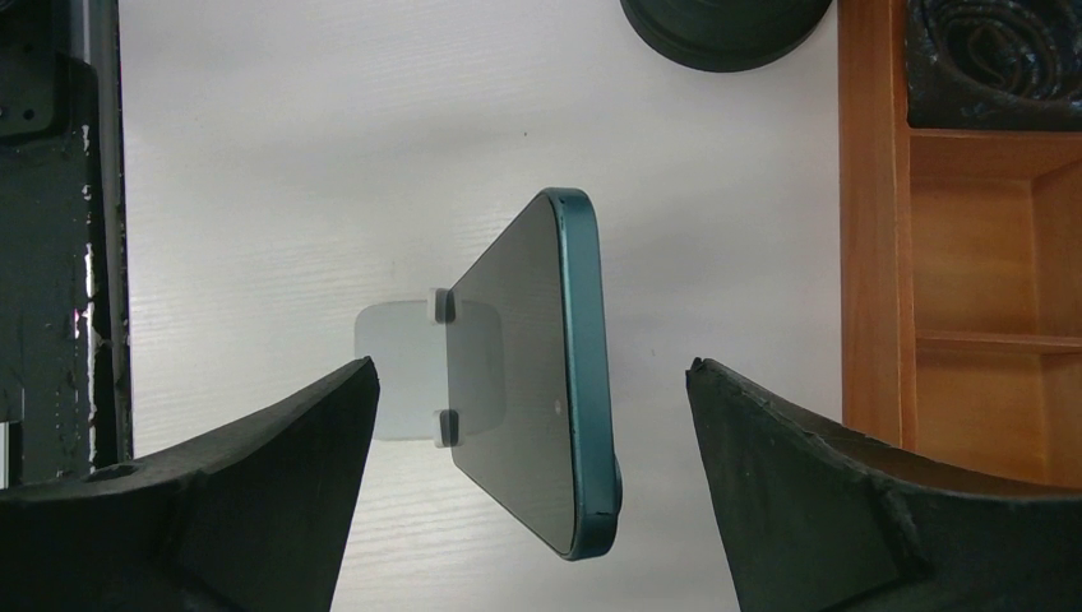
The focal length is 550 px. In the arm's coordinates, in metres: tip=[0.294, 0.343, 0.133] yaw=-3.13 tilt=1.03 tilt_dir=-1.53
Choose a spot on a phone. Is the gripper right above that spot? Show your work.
Phone: pixel (527, 381)
Going straight down, the gripper lands at: (532, 369)
Gap right in the picture ≈ 0.000 m
Gap up in the picture ≈ -0.004 m
Picture right, in the arm's axes = (cos(yaw), sin(yaw)) = (cos(-3.13), sin(-3.13)) = (-1.000, -0.012)
Picture up, in the arm's axes = (-sin(yaw), cos(yaw)) = (0.012, -1.000)
Move = gap right × picture right + gap up × picture up = 0.000 × (-1.000, -0.012) + (-0.004) × (0.012, -1.000) = (0.000, 0.004) m
Target = tip + move = (0.294, 0.343) + (0.000, 0.004) = (0.294, 0.347) m
Length of the move = √(0.000² + 0.004²) = 0.004 m
Lined up (within 0.02 m)? 0.004 < 0.02, so yes
